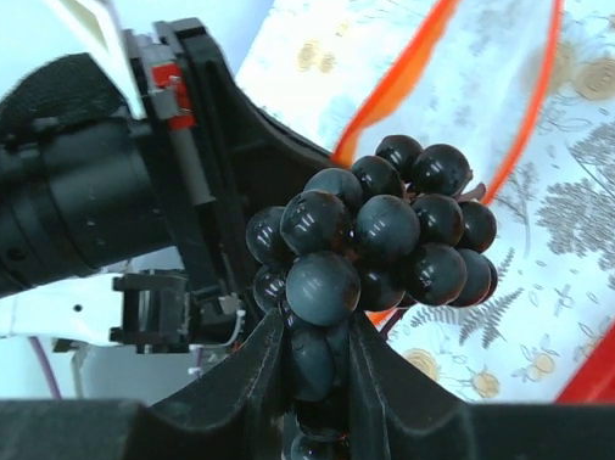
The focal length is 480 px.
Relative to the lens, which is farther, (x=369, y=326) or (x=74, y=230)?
(x=74, y=230)

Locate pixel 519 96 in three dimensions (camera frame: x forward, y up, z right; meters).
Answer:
(0.338, 0.094, 0.150)

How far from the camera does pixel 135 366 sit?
0.746 meters

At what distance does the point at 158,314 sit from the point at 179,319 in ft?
0.069

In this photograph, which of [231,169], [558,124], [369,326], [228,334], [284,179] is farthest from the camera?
[228,334]

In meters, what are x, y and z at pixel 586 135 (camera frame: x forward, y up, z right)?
(0.299, 0.060, 0.177)

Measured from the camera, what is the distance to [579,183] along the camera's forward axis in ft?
0.974

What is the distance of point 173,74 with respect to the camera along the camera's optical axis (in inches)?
5.67

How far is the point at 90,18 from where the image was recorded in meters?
0.124

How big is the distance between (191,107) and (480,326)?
0.261m

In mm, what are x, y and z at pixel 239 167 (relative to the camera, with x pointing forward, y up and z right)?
(186, 24, -26)

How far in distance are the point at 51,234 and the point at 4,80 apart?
0.527 m

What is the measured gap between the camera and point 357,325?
0.402 ft

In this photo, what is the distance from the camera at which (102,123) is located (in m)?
0.169

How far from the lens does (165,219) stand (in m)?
0.165

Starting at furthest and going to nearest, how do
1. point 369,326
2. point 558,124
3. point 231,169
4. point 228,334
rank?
point 228,334
point 558,124
point 231,169
point 369,326

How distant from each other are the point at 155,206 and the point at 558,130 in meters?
0.268

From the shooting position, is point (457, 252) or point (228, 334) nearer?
point (457, 252)

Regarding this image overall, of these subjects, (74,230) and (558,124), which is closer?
(74,230)

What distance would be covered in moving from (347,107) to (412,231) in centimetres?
36.5

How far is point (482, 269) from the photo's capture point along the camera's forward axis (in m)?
0.143

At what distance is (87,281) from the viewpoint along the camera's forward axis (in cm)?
43.3

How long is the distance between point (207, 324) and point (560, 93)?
38.7cm
